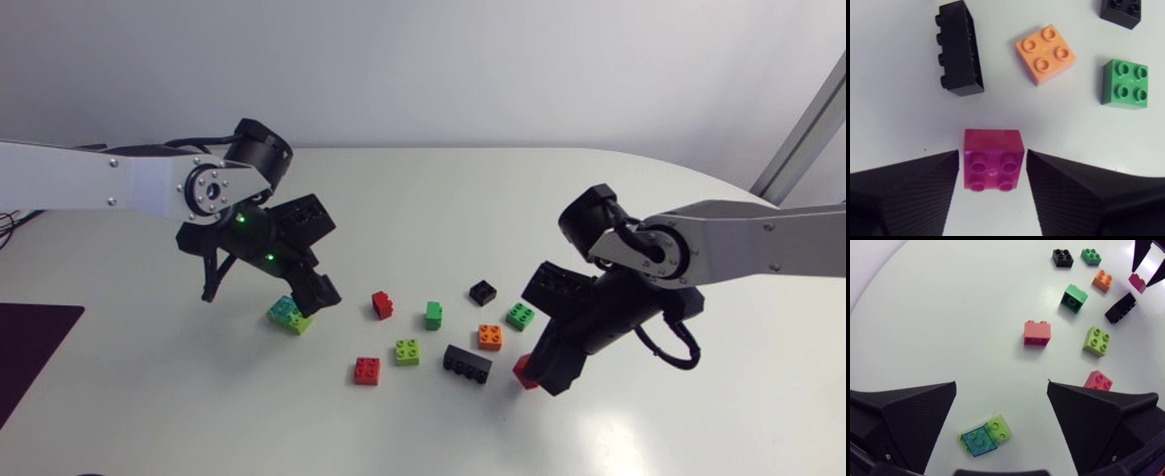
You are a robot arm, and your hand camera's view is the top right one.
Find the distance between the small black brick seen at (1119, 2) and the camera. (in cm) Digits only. 14.0
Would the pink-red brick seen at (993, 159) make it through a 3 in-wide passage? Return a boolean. True
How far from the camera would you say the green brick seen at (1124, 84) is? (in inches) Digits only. 5.2
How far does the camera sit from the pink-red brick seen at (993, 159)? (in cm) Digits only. 13.3
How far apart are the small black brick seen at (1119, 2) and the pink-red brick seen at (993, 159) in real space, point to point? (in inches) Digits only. 5.9
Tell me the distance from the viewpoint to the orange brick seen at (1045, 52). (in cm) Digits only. 14.2
